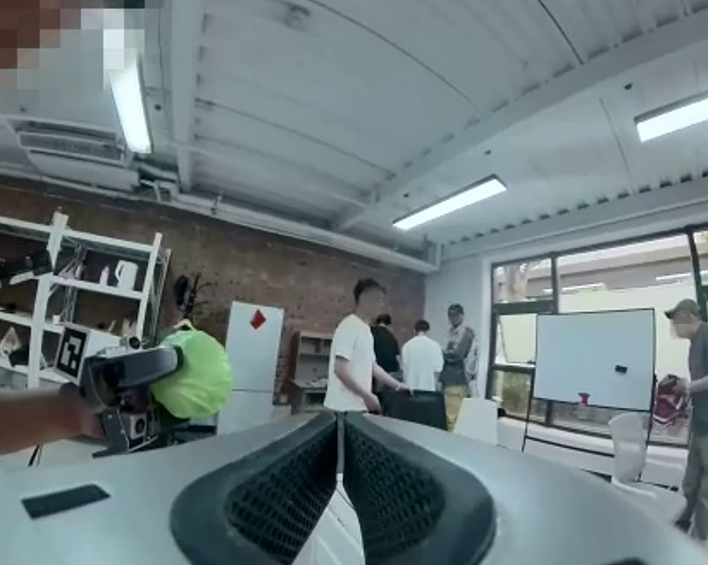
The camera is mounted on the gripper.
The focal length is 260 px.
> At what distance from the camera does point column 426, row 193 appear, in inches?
107.2in
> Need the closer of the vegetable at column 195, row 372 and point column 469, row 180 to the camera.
The vegetable at column 195, row 372
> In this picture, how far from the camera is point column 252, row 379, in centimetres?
232.1cm
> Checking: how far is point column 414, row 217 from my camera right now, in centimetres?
252.0cm
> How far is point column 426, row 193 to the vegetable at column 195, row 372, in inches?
113.3in
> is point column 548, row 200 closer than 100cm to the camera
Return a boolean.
False
